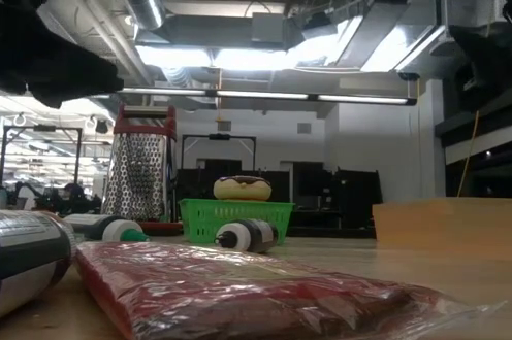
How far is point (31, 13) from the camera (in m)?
0.265
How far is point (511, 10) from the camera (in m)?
0.388
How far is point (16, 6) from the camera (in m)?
0.303
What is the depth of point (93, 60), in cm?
29.1
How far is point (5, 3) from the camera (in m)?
0.290
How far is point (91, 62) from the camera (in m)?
0.290
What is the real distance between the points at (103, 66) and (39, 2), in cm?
11.0
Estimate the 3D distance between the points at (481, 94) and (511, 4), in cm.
11.4
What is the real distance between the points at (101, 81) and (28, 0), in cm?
9.3
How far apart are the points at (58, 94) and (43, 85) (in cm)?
1.8
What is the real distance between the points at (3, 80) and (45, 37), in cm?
6.6
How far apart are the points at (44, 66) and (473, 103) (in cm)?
44.4
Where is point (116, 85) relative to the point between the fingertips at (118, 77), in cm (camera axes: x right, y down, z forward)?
-0.8, 0.2, 1.7
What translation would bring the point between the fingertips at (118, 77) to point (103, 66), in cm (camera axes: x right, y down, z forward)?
-0.3, -0.2, -2.5
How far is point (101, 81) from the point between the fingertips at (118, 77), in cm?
2.6
